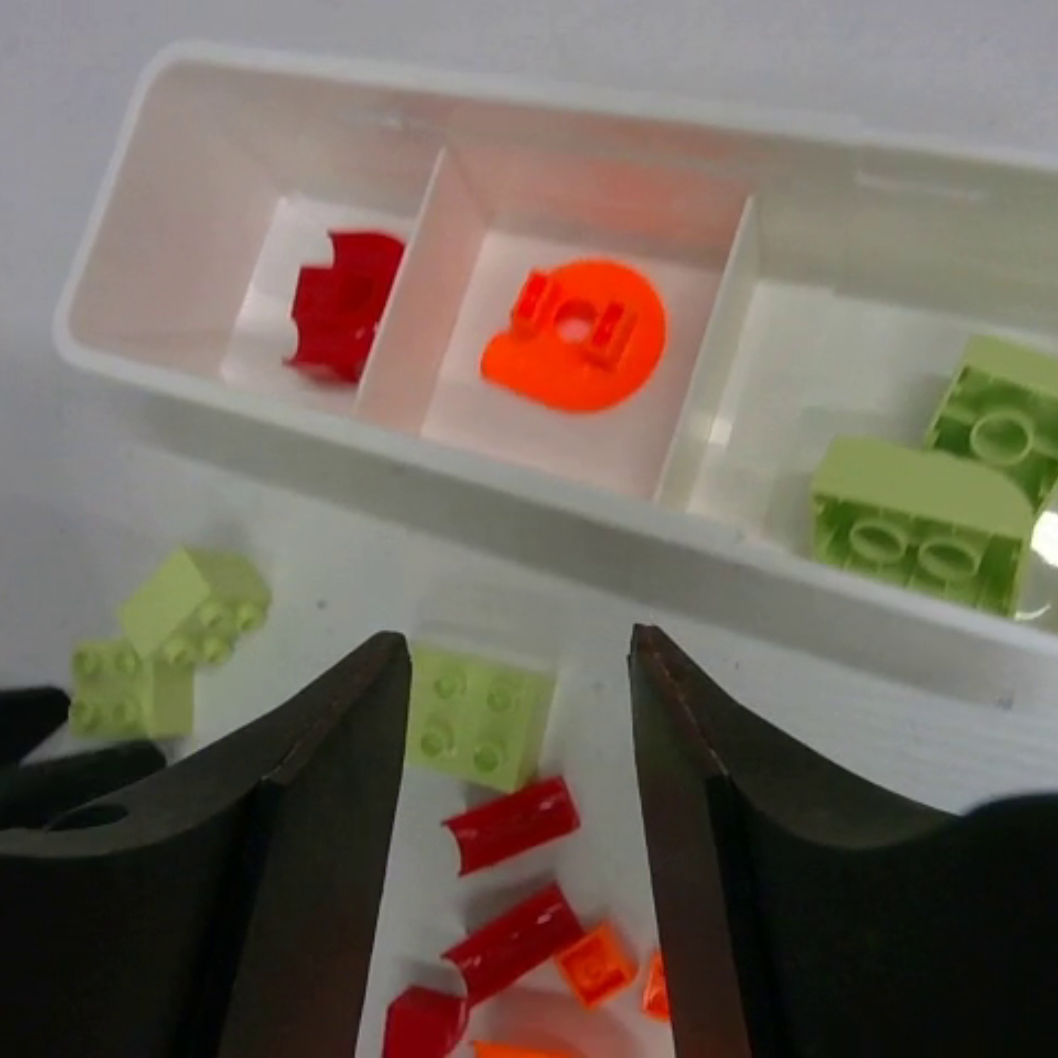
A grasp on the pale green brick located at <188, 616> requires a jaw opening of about 42 millimeters.
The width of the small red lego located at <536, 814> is 15 millimeters.
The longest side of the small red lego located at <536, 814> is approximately 33 millimeters.
